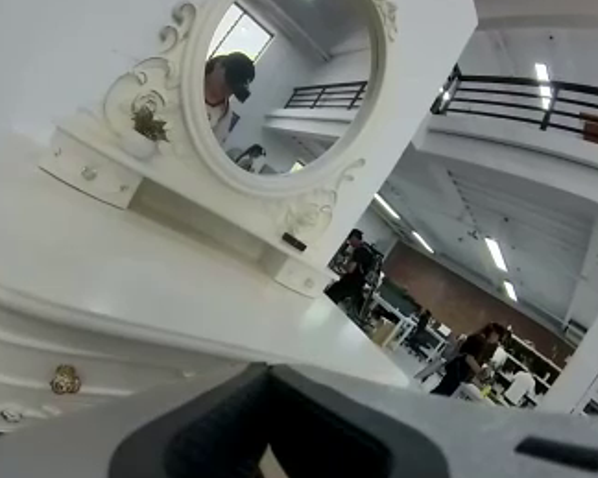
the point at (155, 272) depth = 13.5 inches
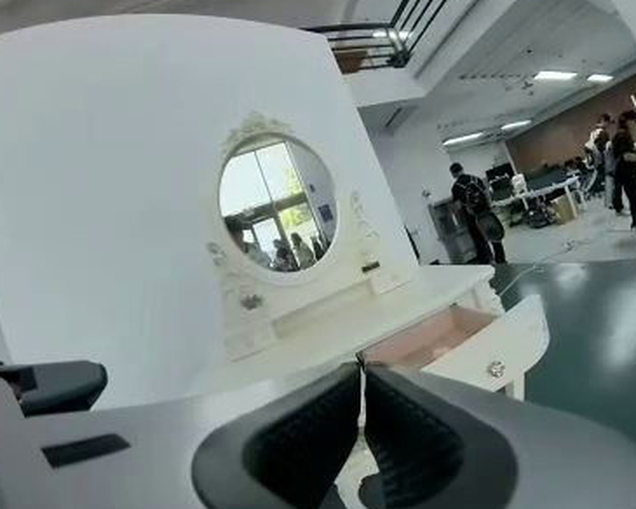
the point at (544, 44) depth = 78.0 inches
